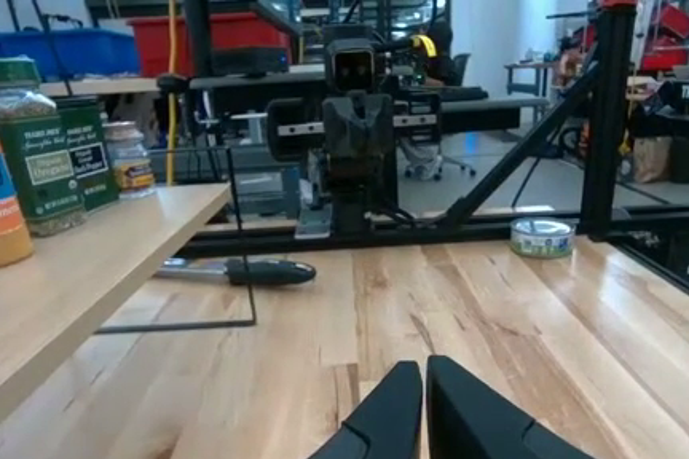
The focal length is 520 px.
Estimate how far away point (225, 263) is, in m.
0.66
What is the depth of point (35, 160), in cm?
32.5
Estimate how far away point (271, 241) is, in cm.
74.7
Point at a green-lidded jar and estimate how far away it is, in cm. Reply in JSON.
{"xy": [77, 109], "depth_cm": 37.8}
